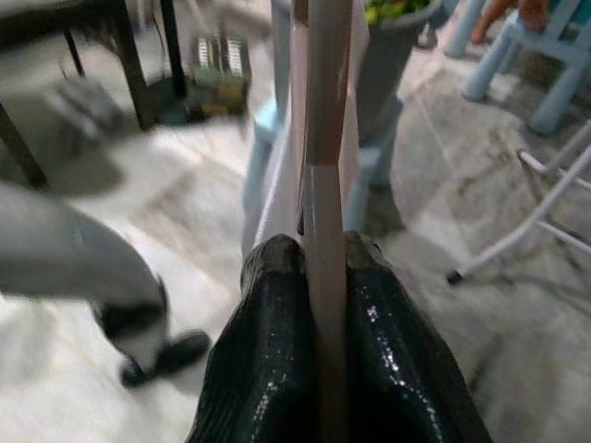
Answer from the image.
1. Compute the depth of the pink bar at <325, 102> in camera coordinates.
2.9 inches
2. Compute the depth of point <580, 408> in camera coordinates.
34.2 inches
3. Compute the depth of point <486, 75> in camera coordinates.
54.4 inches
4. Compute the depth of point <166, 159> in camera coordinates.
46.7 inches
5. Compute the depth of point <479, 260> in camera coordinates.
38.2 inches
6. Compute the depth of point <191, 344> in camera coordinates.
33.0 inches
